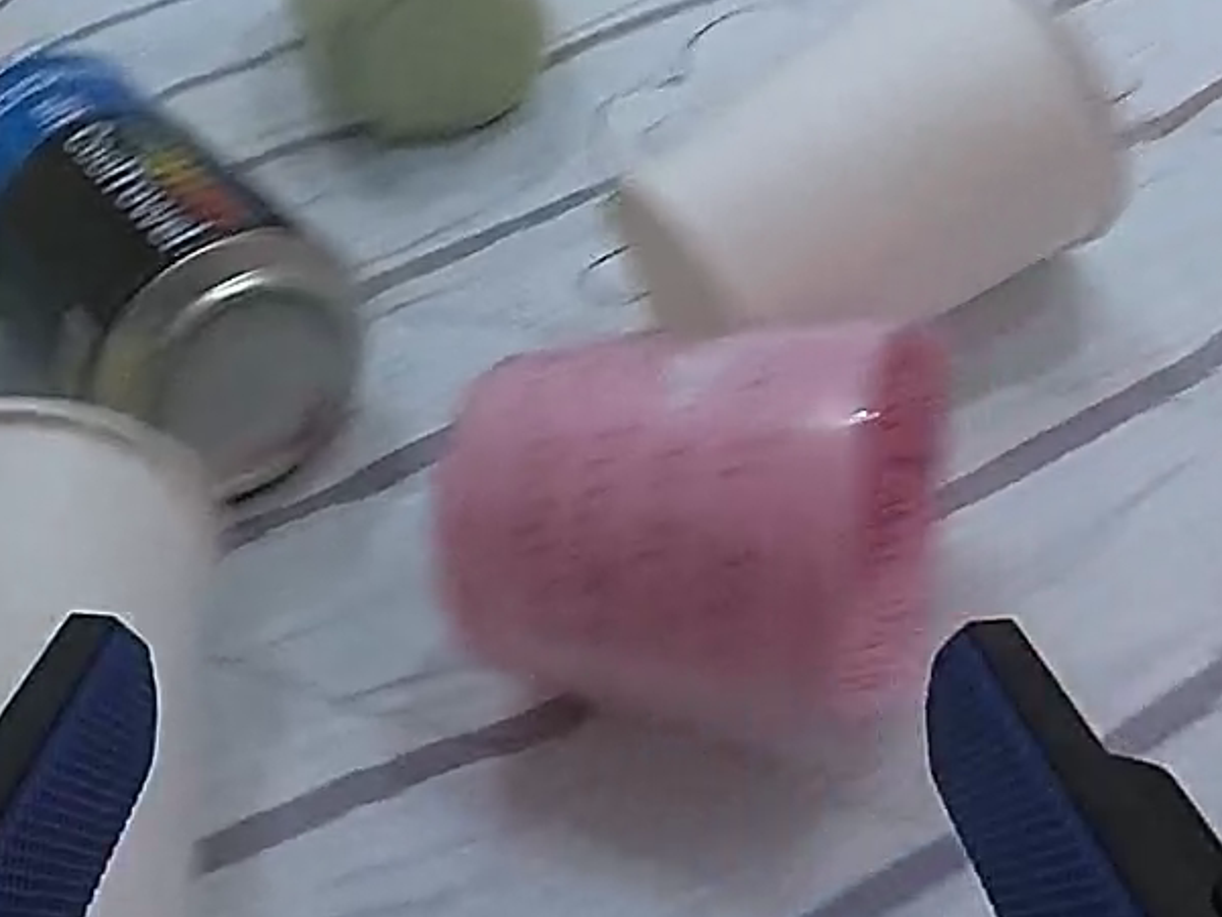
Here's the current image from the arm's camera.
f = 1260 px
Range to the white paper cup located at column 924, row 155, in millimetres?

220 millimetres.

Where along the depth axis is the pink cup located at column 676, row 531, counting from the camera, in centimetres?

About 16.8 centimetres.

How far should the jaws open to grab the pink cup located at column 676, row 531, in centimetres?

5.6 centimetres, roughly.

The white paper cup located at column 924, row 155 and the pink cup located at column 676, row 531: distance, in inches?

It's about 3.7 inches.

